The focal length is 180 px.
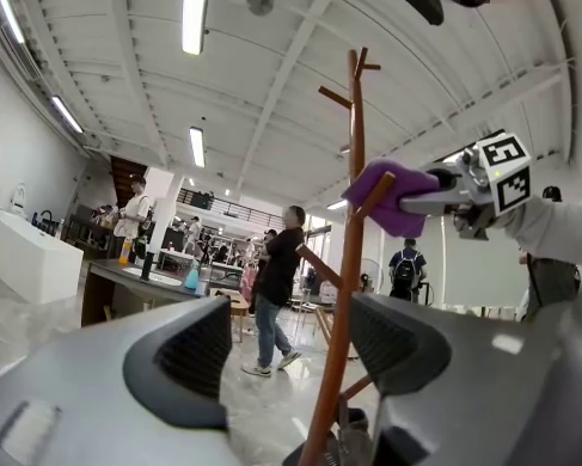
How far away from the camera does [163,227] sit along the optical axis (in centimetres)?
341.6

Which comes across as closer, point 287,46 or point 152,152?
point 287,46

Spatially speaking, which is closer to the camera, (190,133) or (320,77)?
(320,77)

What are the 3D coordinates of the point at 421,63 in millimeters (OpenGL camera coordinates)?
(1179, 1464, -972)

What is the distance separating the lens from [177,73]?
1428 mm

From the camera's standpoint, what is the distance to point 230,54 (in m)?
1.220

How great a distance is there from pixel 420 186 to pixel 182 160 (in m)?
4.574

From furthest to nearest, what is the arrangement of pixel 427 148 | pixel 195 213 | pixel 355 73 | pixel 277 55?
pixel 195 213
pixel 427 148
pixel 277 55
pixel 355 73

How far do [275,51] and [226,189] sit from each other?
3208 mm

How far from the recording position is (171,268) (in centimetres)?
353.7

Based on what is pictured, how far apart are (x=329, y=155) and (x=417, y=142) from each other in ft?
4.341

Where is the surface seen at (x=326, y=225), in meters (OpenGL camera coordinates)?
(1.022, 0.213, -5.087)

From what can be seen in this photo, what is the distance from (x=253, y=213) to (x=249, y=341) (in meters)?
3.245

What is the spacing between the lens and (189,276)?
1.194 m

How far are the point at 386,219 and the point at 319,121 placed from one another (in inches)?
88.00

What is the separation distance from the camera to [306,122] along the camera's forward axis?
80.91 inches

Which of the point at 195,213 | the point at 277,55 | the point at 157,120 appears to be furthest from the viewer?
the point at 195,213

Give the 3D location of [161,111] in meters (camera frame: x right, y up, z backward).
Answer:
(-2.044, 1.838, -2.081)

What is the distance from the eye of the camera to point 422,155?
7.044ft

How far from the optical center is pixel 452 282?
9.715ft

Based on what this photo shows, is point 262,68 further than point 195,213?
No

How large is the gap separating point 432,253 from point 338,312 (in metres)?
4.372

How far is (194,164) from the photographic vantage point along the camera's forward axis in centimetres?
363.8
